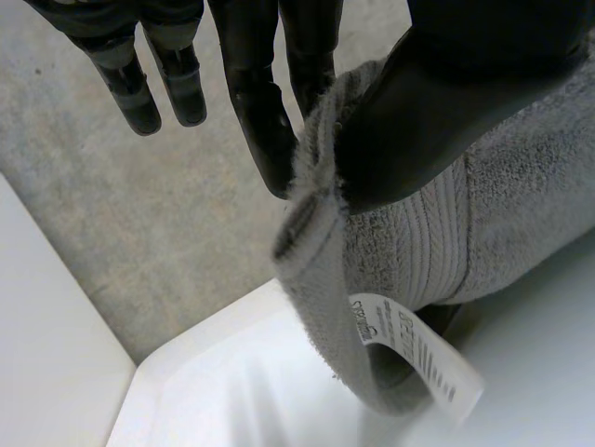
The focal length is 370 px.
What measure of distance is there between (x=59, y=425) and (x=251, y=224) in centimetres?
38.3

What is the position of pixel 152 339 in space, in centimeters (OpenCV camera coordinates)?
(-25.4, 19.6, 63.1)

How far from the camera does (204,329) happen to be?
597 mm

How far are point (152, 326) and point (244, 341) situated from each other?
0.27 m

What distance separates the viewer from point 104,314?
60.7cm

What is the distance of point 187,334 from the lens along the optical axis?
0.61 m

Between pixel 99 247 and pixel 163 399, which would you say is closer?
pixel 163 399

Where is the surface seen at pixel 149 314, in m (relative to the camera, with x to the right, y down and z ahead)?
(-0.257, 0.151, 0.626)

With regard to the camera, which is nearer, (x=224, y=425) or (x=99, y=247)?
(x=224, y=425)

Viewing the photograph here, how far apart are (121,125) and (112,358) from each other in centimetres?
36.5

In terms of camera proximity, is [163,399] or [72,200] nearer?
[163,399]

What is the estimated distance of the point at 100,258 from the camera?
0.60 meters

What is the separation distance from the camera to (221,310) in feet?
2.10

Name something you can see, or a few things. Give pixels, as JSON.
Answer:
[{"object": "white label", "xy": [409, 350]}]

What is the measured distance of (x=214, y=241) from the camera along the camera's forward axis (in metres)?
0.64

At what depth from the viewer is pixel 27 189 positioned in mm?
563

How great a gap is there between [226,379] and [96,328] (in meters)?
0.29
